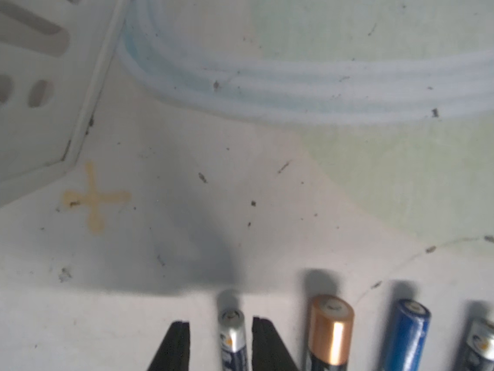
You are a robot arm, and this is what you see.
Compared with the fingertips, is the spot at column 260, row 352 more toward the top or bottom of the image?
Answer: bottom
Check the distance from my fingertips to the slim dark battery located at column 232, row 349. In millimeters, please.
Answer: 19
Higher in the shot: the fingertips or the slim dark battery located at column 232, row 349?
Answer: the fingertips
